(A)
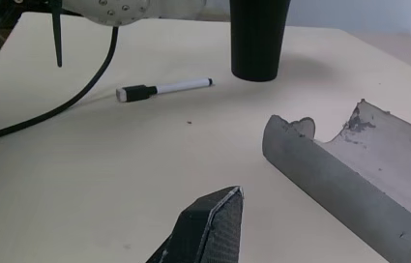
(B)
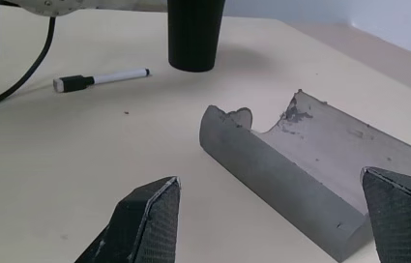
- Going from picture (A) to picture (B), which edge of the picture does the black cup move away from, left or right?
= right
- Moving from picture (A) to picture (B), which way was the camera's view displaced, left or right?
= right
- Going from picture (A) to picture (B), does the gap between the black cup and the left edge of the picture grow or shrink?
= shrink
